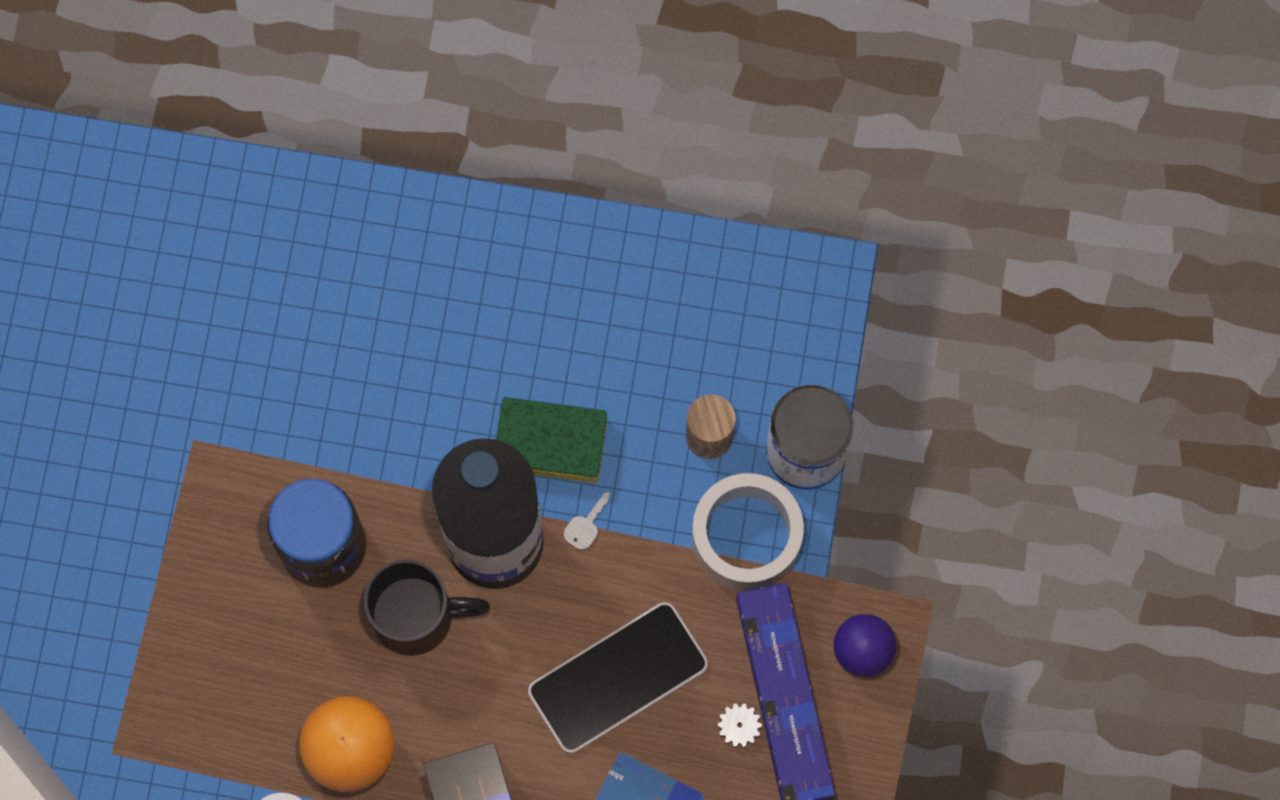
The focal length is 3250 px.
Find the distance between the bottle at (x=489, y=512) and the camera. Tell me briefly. Roughly 2.71 meters from the viewpoint.
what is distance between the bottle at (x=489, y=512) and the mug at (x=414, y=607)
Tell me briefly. Straight line: 0.27 meters.
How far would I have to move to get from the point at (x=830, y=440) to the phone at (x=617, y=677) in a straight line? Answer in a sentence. I'd say 0.29 meters.
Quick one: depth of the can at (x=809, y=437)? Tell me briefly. 2.88 meters from the camera.
